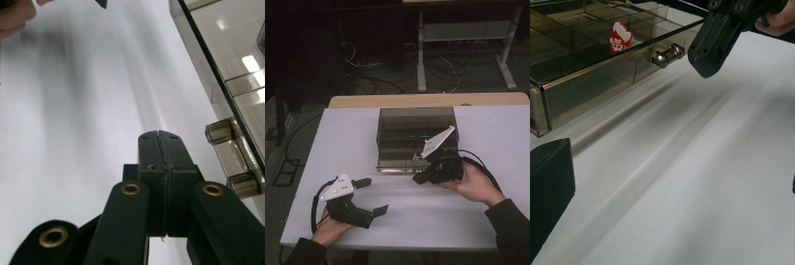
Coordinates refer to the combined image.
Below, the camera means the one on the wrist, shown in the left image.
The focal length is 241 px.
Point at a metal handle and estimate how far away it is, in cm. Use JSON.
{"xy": [230, 157], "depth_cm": 10.2}
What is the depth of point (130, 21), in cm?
26.4
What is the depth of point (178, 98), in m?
0.213
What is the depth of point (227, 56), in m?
0.223
